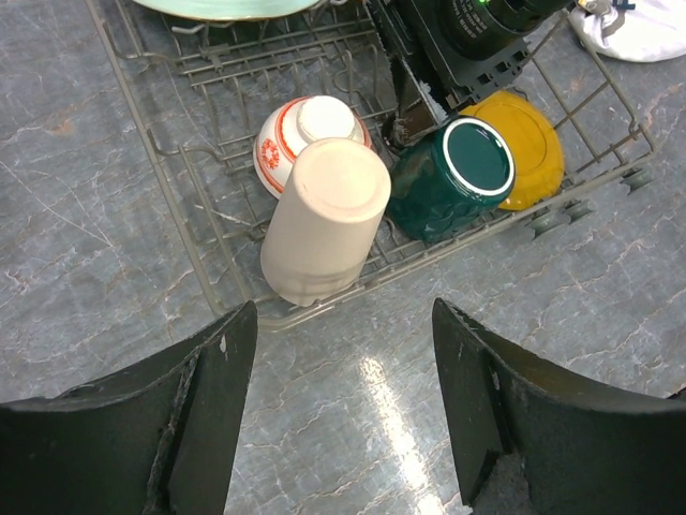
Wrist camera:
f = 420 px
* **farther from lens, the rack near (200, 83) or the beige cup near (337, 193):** rack
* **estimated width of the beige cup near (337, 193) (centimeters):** 6.6
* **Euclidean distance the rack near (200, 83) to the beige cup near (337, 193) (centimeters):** 25.2
